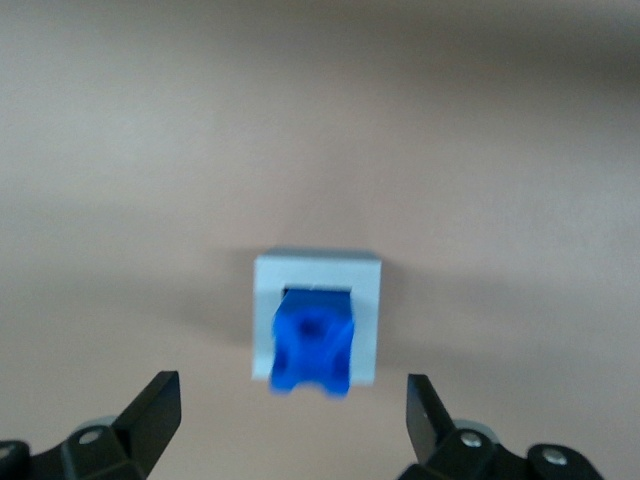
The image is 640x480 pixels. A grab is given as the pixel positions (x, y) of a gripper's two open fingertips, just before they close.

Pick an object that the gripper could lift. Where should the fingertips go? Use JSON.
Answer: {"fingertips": [[248, 335], [377, 344]]}

